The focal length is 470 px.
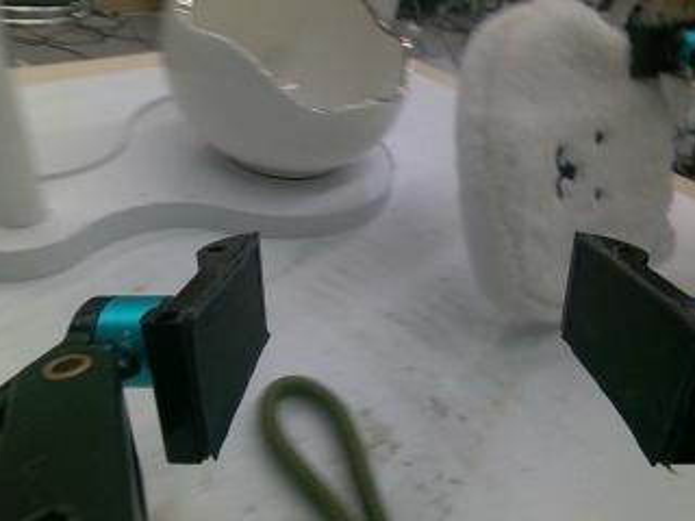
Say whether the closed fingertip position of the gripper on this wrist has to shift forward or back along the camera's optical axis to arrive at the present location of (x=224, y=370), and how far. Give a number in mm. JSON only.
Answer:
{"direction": "back", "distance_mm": 28}

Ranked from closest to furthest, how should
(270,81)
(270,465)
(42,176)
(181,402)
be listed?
(181,402) → (270,465) → (270,81) → (42,176)

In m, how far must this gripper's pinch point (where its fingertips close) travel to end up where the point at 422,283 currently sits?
0.141

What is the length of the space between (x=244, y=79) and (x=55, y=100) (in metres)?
0.183

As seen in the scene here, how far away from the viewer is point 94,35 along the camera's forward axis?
6.752 feet

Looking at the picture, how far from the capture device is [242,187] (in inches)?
10.39

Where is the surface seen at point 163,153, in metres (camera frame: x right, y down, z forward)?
(-0.105, -0.062, 0.276)

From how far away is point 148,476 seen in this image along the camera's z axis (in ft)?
0.498

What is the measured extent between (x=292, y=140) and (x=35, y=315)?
0.134m

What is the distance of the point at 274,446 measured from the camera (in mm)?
160

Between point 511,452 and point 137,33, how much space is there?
8.268 feet

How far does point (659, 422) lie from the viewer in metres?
0.075

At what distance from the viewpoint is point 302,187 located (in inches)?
10.94

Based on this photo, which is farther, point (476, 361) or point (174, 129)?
point (174, 129)

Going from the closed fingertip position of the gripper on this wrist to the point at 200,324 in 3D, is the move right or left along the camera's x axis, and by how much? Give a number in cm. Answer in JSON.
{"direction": "left", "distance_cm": 3.9}

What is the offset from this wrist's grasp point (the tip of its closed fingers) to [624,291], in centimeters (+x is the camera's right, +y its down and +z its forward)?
(3.5, -0.2, -2.8)

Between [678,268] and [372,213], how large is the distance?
22.8 cm

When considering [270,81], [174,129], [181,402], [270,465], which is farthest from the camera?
[174,129]

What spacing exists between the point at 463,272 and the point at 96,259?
0.186m

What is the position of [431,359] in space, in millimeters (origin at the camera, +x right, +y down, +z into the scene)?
(38, 45, 212)

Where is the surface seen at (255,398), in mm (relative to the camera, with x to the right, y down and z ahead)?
(-35, 52, 180)

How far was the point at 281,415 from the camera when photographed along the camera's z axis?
17.7 centimetres

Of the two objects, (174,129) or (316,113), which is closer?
(316,113)

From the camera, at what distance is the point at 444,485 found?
16.7cm

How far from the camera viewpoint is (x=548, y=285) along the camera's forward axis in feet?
0.697

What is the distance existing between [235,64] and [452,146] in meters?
0.236
